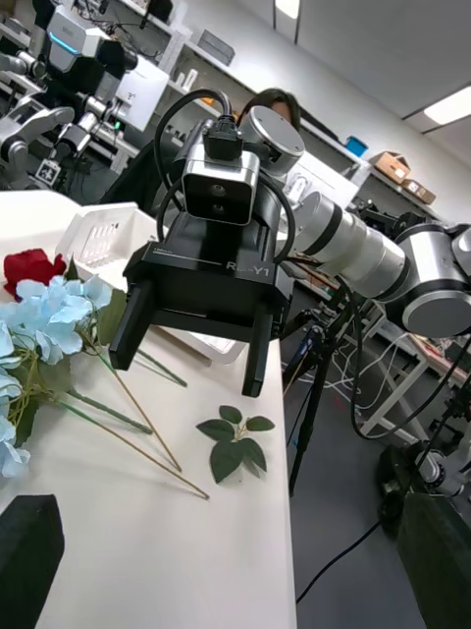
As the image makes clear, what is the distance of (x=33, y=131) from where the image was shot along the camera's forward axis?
1.910m

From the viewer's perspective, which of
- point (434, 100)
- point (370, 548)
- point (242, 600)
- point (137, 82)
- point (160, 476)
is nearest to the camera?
point (242, 600)

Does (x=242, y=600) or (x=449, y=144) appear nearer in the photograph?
(x=242, y=600)

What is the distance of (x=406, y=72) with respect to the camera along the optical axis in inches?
171.34

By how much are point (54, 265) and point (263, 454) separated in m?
0.413

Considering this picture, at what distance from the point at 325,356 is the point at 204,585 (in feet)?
3.216

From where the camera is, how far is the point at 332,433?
2.485 metres

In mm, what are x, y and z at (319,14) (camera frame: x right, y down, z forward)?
(986, -3447, 4362)

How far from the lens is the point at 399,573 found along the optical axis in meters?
1.755

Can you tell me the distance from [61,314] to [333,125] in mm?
5784

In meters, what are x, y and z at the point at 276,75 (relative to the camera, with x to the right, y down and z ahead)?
(0.583, -3.261, 5.191)

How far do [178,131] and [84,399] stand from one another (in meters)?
5.752

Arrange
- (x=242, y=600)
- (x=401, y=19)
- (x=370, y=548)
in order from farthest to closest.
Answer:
1. (x=401, y=19)
2. (x=370, y=548)
3. (x=242, y=600)

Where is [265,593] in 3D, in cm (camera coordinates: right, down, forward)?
(3.2, 27.5, 37.6)

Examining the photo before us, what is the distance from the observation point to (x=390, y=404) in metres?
2.631

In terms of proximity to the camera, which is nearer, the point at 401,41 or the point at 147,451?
the point at 147,451

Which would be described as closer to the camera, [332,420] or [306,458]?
[306,458]

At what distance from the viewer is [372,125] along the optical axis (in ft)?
17.215

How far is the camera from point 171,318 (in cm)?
30.5

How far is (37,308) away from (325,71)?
19.409ft

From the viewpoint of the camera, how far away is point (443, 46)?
12.039ft

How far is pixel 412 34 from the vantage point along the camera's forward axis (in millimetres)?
3763

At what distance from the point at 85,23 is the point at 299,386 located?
241.5cm
